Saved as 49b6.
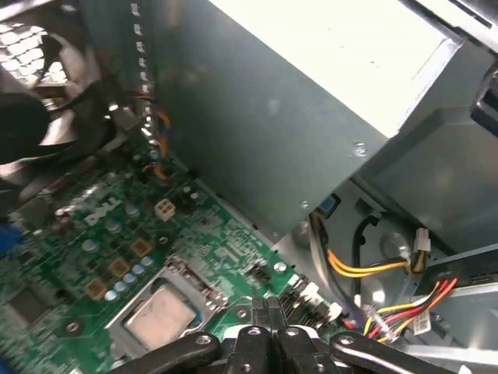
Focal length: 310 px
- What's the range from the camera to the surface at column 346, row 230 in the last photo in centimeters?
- 27.0 centimeters
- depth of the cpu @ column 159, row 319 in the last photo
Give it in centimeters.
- 19.9 centimeters
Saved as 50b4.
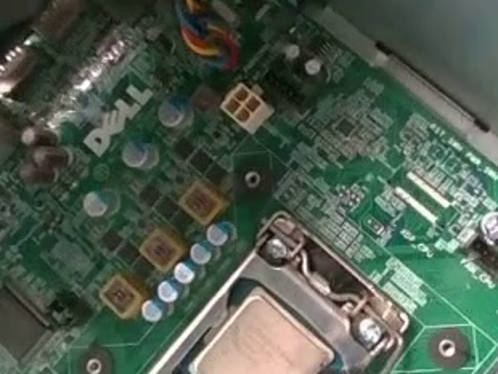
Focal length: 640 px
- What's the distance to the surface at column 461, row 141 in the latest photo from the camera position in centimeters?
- 18.5 centimeters
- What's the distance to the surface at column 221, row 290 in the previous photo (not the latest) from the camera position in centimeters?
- 21.9 centimeters
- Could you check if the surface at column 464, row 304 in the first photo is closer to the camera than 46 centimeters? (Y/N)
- Y
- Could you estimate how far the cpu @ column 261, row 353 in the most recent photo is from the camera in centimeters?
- 19.1 centimeters
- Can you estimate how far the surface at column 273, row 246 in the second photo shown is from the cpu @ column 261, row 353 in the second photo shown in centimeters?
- 3.2 centimeters
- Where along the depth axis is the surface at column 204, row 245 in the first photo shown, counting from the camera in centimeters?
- 23.0 centimeters
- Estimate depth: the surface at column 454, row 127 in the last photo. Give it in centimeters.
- 18.8 centimeters
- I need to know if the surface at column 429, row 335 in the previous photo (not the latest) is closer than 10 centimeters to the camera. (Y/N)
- N
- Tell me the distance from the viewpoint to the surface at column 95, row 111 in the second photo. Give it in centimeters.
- 20.8 centimeters
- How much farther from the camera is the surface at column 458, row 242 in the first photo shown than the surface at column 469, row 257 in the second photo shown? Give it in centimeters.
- 7.1 centimeters
